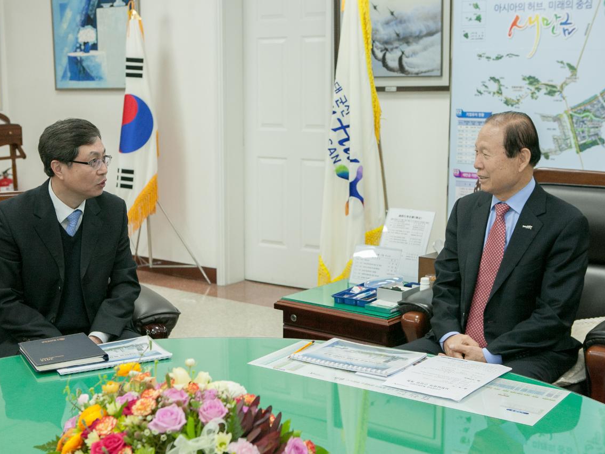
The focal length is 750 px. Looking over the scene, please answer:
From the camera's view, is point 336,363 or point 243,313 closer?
point 336,363

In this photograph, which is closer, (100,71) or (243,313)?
(243,313)

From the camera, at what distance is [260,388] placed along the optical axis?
1.87 m

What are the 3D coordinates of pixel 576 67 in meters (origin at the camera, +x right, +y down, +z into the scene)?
(1.29, -0.75, 3.57)

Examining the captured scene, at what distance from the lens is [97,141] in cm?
266

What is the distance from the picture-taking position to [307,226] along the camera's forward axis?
5.24 meters

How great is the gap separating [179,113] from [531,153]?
3.53 metres

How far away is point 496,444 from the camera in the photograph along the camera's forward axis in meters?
1.55

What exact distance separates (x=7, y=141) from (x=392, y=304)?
4.35 m

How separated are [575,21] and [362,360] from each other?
2.31 meters

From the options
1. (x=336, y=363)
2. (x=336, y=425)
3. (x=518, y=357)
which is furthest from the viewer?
(x=518, y=357)

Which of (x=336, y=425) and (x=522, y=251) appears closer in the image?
(x=336, y=425)

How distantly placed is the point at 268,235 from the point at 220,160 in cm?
64

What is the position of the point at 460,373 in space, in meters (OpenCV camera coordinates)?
(0.40, 0.37, 1.93)

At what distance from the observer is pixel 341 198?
443cm

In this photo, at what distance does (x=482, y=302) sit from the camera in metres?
2.60

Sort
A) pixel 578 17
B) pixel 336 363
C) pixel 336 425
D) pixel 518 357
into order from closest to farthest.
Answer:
pixel 336 425 < pixel 336 363 < pixel 518 357 < pixel 578 17

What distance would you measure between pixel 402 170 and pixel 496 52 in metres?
1.10

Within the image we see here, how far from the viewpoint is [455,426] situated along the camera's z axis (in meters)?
1.64

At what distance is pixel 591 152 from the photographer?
360cm

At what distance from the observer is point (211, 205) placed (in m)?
5.49

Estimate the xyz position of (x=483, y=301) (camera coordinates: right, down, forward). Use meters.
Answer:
(0.62, 0.26, 2.60)

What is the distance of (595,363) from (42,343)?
1.65 metres
